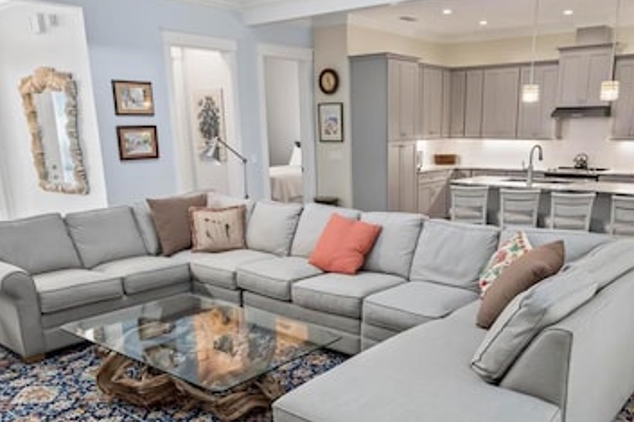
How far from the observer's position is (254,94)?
7190 mm

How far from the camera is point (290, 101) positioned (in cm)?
1021

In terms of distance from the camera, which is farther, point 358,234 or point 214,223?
point 214,223

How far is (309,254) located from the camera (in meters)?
4.44

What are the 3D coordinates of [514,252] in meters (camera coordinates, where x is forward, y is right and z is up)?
(3.18, 1.16, -0.24)

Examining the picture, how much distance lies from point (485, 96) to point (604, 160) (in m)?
2.12

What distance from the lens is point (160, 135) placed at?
6.37 m

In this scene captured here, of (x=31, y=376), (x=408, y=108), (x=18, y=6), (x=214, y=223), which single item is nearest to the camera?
(x=31, y=376)

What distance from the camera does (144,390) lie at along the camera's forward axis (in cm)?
303

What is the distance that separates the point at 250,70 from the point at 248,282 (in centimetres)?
371

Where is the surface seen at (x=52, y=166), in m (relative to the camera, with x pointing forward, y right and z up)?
(6.77, -2.95, 0.47)

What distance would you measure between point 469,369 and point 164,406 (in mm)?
1787

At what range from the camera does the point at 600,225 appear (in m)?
5.32

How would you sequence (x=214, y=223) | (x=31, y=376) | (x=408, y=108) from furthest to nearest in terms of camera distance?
(x=408, y=108), (x=214, y=223), (x=31, y=376)

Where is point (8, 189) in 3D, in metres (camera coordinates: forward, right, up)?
(7.47, -3.80, 0.22)

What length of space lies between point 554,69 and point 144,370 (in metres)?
7.40

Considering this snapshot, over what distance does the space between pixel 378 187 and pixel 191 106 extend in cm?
320

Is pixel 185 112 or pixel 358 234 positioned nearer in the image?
pixel 358 234

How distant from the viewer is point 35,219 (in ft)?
14.7

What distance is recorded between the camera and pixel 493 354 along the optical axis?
2.09m

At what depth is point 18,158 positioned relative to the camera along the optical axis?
735cm

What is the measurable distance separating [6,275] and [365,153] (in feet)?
16.7

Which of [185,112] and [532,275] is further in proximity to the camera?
[185,112]
